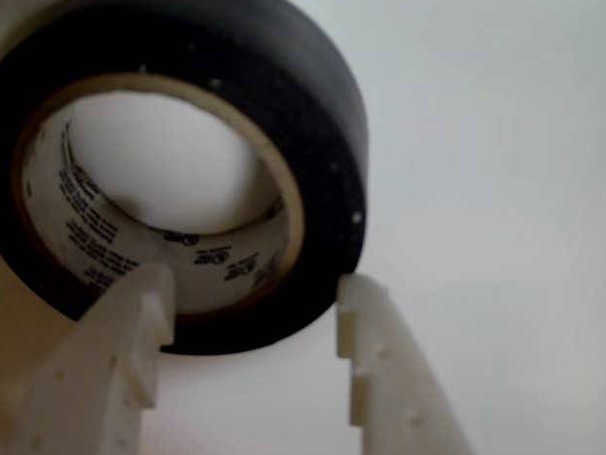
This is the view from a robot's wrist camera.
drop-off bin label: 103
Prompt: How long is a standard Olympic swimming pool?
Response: An Olympic swimming pool is 50 metres long.

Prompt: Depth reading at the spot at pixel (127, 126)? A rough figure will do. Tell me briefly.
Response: Around 11 cm.

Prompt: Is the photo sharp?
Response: No, it looks rather soft and blurry.

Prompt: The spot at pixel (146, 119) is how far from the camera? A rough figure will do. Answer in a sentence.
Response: The spot at pixel (146, 119) sits about 11 cm away.

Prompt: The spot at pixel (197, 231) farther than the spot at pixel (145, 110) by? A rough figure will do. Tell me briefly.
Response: Just about 3 cm.

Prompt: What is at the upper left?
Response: A roll of black tape.

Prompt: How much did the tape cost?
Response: Can't tell from the photo.

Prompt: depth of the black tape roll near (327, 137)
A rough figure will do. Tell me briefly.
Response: 8 cm or so.

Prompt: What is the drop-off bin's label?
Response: The drop-off bin is labelled 103.

